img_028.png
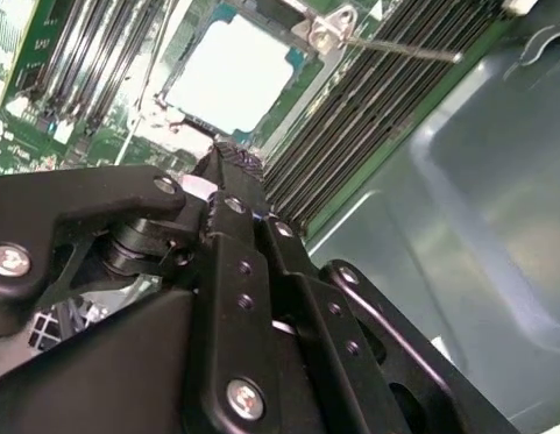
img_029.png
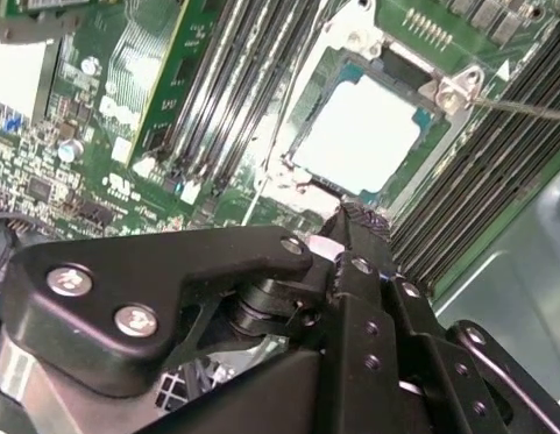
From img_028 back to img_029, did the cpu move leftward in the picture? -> No.
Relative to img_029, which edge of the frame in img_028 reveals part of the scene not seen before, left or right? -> Right.
